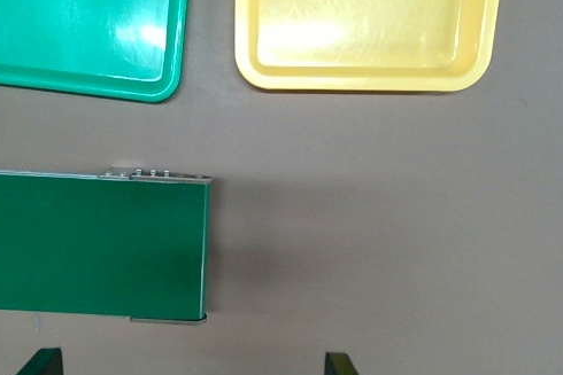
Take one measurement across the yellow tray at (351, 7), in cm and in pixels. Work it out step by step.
Actual size ≈ 26.4 cm
Edge pixels: (236, 7), (496, 7)
Size in the image = 496 − 236 = 260 px
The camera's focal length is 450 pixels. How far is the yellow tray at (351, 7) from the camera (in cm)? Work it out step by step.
Distance from the camera = focal length × actual size / size in the image = 450 × 26.4 / 260 = 45.7 cm
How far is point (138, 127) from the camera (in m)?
0.504
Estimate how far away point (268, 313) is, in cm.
54.8
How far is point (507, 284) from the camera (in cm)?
53.4
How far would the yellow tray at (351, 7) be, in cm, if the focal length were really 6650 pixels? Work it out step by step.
Distance from the camera = focal length × actual size / size in the image = 6650 × 26.4 / 260 = 675.2 cm
